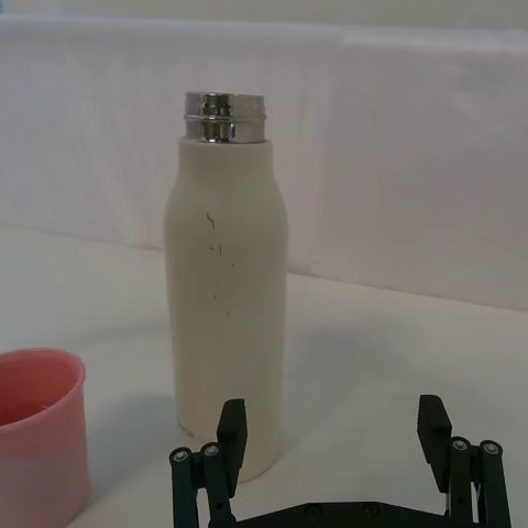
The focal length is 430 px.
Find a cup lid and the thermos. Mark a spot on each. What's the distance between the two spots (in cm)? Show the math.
Cup lid: at (20, 435), depth ≈ 19.6 cm
Thermos: at (227, 298), depth ≈ 22.0 cm
Gap in the image plane ≈ 10.9 cm
Depth gap = 22.0 − 19.6 = 2.4 cm
Total distance = √(gap in the image plane² + depth gap²) = √(10.9² + 2.4²) = 11.2 cm
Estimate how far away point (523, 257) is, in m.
0.49
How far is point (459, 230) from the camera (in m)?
0.50
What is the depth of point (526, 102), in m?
0.43
